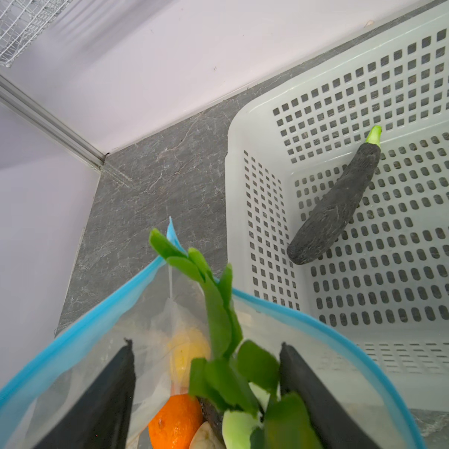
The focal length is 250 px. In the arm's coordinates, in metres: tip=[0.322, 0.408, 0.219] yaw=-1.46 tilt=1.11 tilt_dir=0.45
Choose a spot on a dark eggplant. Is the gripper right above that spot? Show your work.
Dark eggplant: pixel (337, 201)
Spot straight below the gripper: (321, 368)
Error right in the picture ≈ 0.056 m
Error up in the picture ≈ 0.139 m
Picture right, in the arm's axes = (cos(yaw), sin(yaw)) = (cos(-1.46), sin(-1.46)) = (0.111, -0.994)
Picture up, in the arm's axes = (-sin(yaw), cos(yaw)) = (0.994, 0.111)
Move = error right × picture right + error up × picture up = 0.056 × (0.111, -0.994) + 0.139 × (0.994, 0.111) = (0.144, -0.040) m
New position = tip + move = (0.322, 0.408) + (0.144, -0.040) = (0.466, 0.368) m
Distance to move = √(0.144² + (-0.040)²) = 0.149 m
Lined up (within 0.02 m)? 0.149 ≥ 0.02, so no
